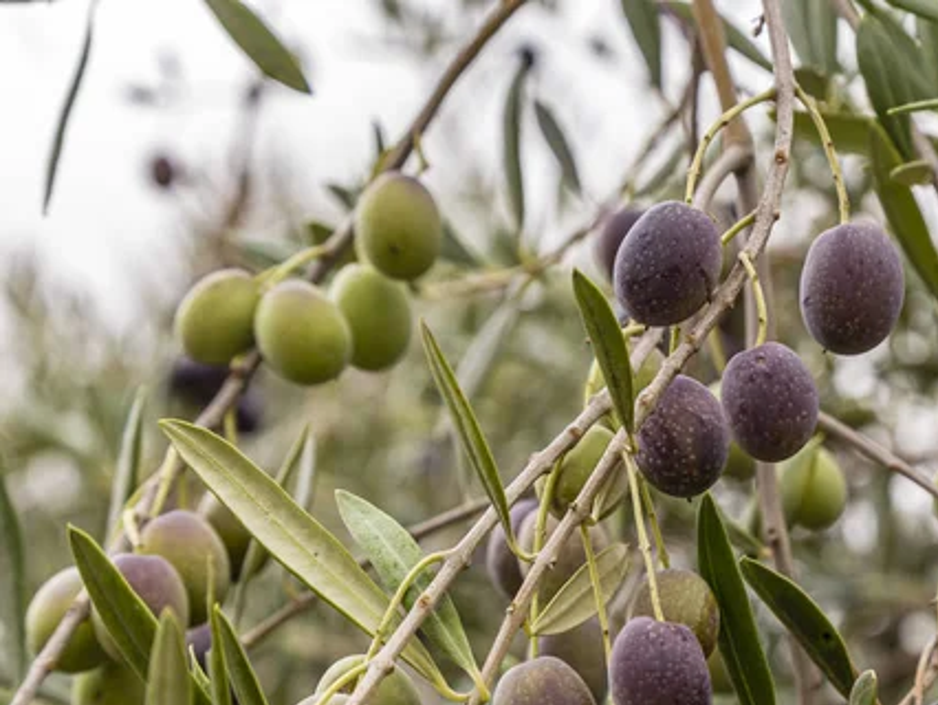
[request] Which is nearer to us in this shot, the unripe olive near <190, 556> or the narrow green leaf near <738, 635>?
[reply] The narrow green leaf is the nearer one.
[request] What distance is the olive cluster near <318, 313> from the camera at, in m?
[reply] Estimated at 0.448 meters.
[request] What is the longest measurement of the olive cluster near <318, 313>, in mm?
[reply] close to 57 millimeters
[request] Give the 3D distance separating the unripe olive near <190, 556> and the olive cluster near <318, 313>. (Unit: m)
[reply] 0.068 meters
